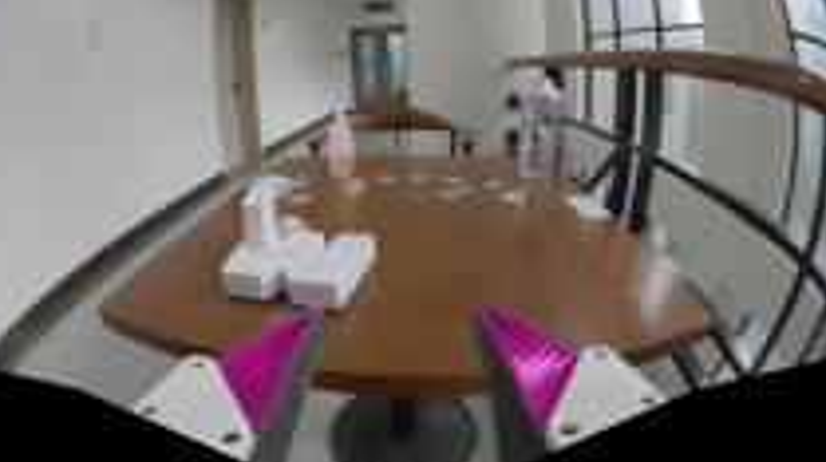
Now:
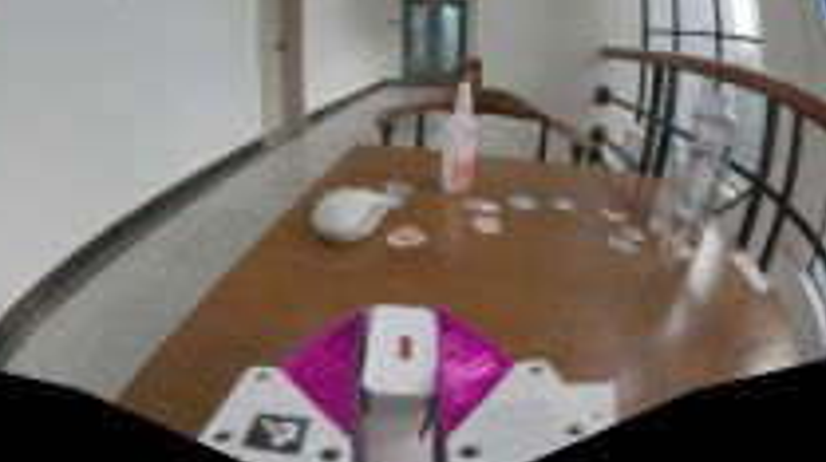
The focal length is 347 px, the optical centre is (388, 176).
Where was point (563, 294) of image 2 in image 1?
[384, 217]
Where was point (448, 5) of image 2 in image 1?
[394, 33]
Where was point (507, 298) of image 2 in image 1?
[347, 219]
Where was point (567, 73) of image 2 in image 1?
[478, 86]
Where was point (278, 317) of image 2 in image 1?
[222, 234]
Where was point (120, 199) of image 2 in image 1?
[102, 230]
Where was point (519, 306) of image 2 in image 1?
[353, 222]
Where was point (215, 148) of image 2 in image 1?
[182, 182]
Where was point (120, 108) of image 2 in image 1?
[98, 148]
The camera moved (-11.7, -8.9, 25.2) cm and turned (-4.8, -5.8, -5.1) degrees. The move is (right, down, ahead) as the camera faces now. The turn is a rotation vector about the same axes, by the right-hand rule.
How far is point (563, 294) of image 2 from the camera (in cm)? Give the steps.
In image 1: (384, 217)
Lens distortion: too large to triangulate
Estimated depth: about 27.6 cm
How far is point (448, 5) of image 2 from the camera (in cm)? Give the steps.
In image 1: (394, 33)
Lens distortion: too large to triangulate
Estimated depth: about 648.7 cm
